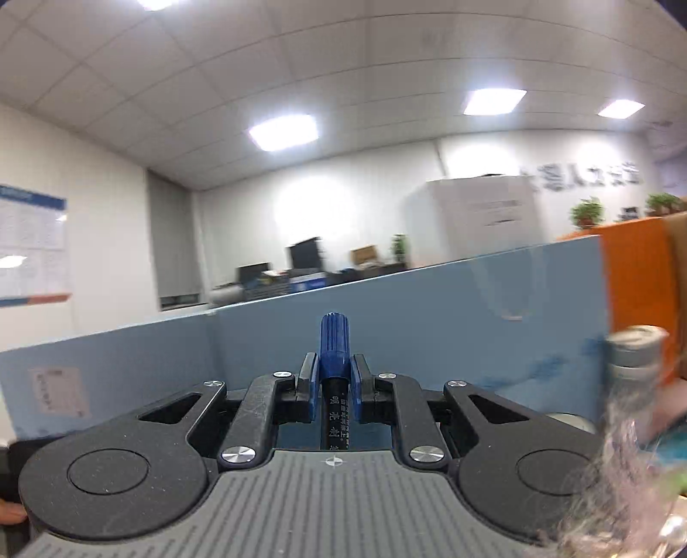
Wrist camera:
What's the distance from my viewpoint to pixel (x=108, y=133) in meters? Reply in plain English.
The camera is separated from pixel (x=108, y=133) by 2.05 m.
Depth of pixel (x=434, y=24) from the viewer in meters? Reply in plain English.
The estimated depth of pixel (x=434, y=24) from the camera is 1.60 m.
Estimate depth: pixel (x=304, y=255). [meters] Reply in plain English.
Measured from the camera, pixel (x=304, y=255) is 3.67 m away.
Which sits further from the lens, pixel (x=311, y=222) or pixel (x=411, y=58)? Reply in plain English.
As for pixel (x=411, y=58) and pixel (x=311, y=222), the farther away is pixel (x=311, y=222).
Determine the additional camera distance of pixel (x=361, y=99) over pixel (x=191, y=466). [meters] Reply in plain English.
From the camera, pixel (x=361, y=99) is more distant than pixel (x=191, y=466) by 2.59 m.
